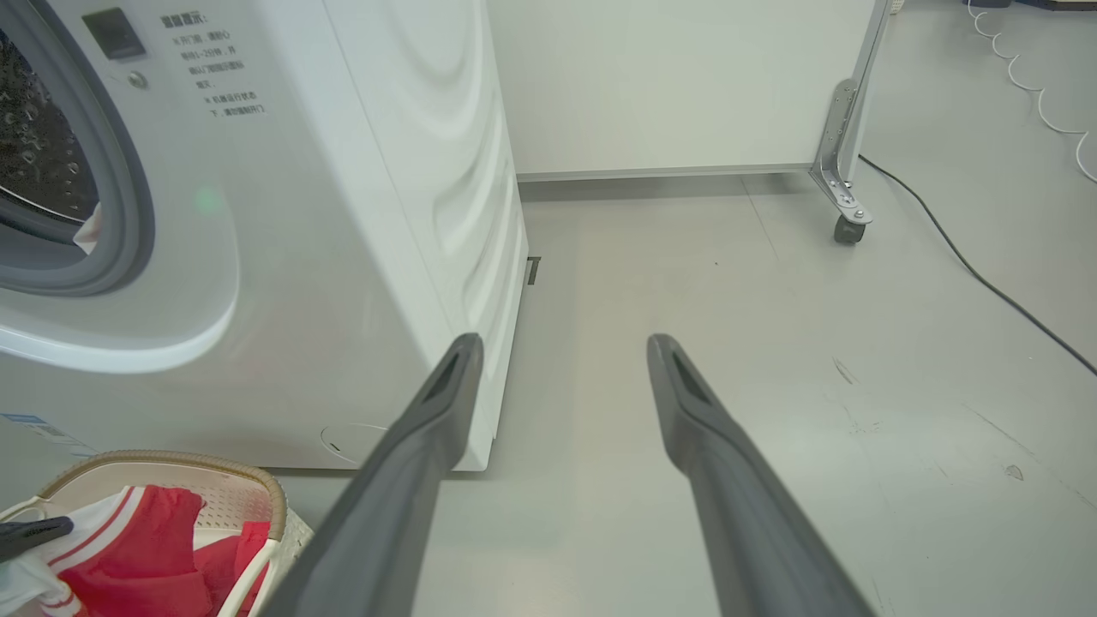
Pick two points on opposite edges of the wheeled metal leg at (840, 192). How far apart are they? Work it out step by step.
True span ~ 24.7 cm
Opposite edges: (831, 103), (846, 243)
Span in pixels = sqrt((846 - 831)**2 + (243 - 103)**2) = 141 px
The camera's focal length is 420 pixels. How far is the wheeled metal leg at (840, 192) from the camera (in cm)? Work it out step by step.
Depth = focal length * true span / span in pixels = 420 * 24.7 / 141 = 73.6 cm
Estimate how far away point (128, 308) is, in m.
0.317
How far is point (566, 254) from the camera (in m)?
0.764
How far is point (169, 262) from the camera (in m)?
0.282
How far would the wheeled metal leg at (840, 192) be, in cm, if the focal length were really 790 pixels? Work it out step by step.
Depth = focal length * true span / span in pixels = 790 * 24.7 / 141 = 138.4 cm
